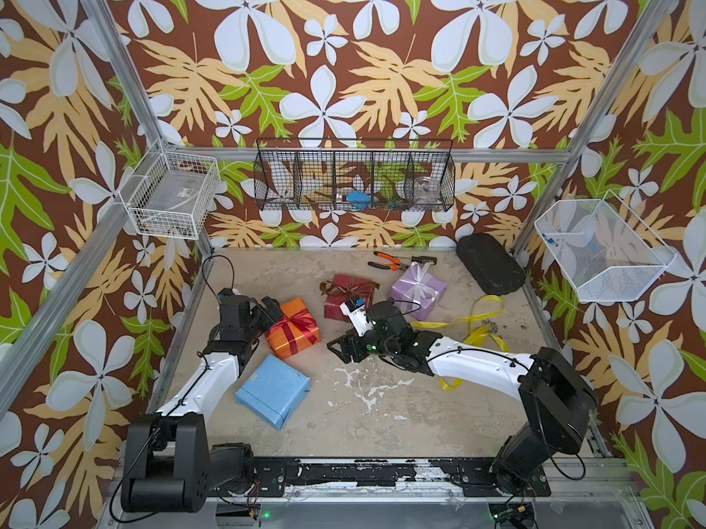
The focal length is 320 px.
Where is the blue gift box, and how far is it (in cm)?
(273, 391), 82.3 cm
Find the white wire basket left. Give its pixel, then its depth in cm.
(170, 193), 87.0 cm
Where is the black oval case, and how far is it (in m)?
(485, 258), 1.132 m
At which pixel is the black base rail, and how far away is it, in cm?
(334, 478), 76.4 cm
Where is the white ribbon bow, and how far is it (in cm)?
(419, 274), 103.2 cm
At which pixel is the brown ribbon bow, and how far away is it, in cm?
(327, 286), 102.1 cm
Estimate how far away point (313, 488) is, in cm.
74.7
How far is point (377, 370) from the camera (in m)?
0.93
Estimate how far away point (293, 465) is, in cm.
78.3
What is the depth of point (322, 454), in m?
0.80
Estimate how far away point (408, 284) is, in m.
1.02
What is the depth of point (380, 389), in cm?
89.8
